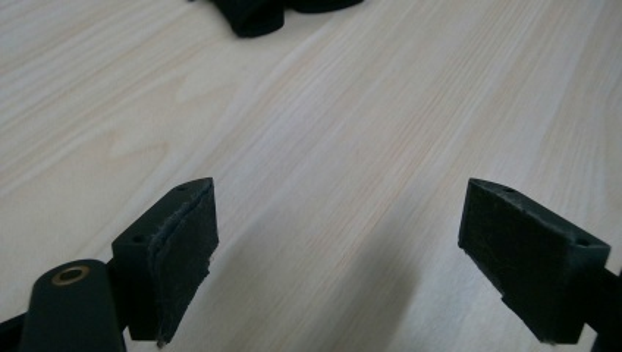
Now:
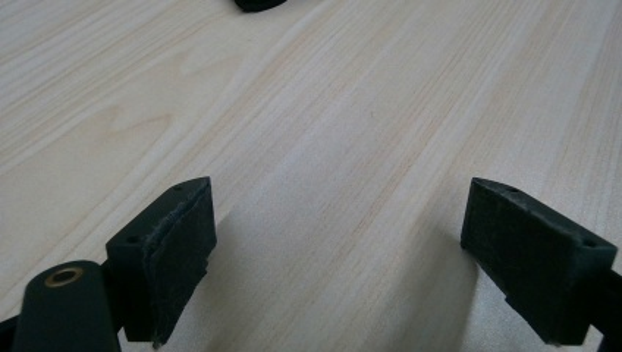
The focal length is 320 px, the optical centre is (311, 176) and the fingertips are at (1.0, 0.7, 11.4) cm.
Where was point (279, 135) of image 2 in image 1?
[275, 165]
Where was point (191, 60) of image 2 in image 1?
[186, 87]
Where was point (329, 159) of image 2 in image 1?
[330, 180]
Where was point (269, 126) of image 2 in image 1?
[265, 156]
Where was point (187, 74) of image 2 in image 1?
[182, 101]
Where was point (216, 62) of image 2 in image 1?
[211, 89]
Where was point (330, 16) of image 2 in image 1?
[323, 47]
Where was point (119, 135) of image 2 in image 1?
[117, 163]
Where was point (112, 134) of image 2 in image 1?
[109, 161]
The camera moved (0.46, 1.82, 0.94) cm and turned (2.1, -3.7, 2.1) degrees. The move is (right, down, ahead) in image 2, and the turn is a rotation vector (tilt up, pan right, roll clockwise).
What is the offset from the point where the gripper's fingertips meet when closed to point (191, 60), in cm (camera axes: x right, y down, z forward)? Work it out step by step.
In image 1: (186, 87)
Lens distortion: small
Corrected for the turn = (186, 87) rotated by (-2.1, 3.7, -2.1) degrees = (207, 105)
Shift in y = 105 - 60 = 45 px
Pixels from centre = 105 - 176 = -71 px
Depth = (focal length * move down - pixels from centre * move ahead) / shift = (320 * 1.82 - (-71) * 0.94) / 45 = (582.4 - (-66.74)) / 45 = 649.14 / 45 = 14.4 cm
Right of the camera = (x - centre x) * depth / focal length = (191 - 311) * 14.4 / 320 = -5.4 cm
Down from the camera = (y - centre y) * depth / focal length = (60 - 176) * 14.4 / 320 = -5.2 cm
Offset = (right, down, depth) - fingertips = (-5.4, -5.2, 14.4) - (1.0, 0.7, 11.4) = (-6.4, -5.9, 3.0) cm
Would the fingertips close on that exact spot? no
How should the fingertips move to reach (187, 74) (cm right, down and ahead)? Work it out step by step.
In image 1: (182, 101)
Lens distortion: small
Corrected for the turn = (182, 101) rotated by (-2.1, 3.7, -2.1) degrees = (204, 119)
Shift in y = 119 - 74 = 45 px
Pixels from centre = 119 - 176 = -57 px
Depth = (focal length * move down - pixels from centre * move ahead) / shift = (320 * 1.82 - (-57) * 0.94) / 45 = (582.4 - (-53.58)) / 45 = 635.98 / 45 = 14.1 cm
Right of the camera = (x - centre x) * depth / focal length = (187 - 311) * 14.1 / 320 = -5.5 cm
Down from the camera = (y - centre y) * depth / focal length = (74 - 176) * 14.1 / 320 = -4.5 cm
Offset = (right, down, depth) - fingertips = (-5.5, -4.5, 14.1) - (1.0, 0.7, 11.4) = (-6.5, -5.2, 2.7) cm
Would the fingertips close on that exact spot? no
